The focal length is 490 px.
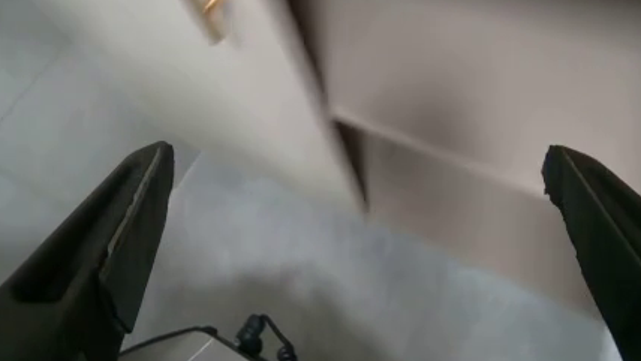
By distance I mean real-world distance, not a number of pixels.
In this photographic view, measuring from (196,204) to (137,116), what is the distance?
22.4cm

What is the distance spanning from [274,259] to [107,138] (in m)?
0.362

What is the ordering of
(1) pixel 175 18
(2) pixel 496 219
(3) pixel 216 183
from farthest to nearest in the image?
1. (3) pixel 216 183
2. (2) pixel 496 219
3. (1) pixel 175 18

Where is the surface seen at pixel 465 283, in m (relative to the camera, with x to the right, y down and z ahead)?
(0.237, 0.169, 0.810)

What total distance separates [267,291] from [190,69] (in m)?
0.471

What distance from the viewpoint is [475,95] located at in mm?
492

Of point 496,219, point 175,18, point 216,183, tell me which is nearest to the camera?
point 175,18

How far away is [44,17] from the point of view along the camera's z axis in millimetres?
668

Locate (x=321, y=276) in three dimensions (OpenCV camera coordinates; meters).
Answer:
(0.001, 0.170, 0.879)

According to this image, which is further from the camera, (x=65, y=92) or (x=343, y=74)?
(x=65, y=92)

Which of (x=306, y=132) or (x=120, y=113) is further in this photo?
(x=120, y=113)

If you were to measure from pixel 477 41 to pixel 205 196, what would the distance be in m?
0.658

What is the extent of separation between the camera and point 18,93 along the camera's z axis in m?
0.686

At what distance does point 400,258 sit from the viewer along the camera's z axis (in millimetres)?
855

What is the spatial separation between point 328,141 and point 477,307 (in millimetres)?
425

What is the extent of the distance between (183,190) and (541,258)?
691 millimetres

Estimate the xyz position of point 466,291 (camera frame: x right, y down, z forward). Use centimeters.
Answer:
(23.7, 18.0, 80.4)

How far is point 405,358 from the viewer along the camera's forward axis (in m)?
0.784

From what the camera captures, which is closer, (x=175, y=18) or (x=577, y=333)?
(x=175, y=18)

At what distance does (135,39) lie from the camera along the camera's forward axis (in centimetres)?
56.3

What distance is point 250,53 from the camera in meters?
0.435

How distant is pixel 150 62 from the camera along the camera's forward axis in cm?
60.9

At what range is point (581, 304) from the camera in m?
0.638
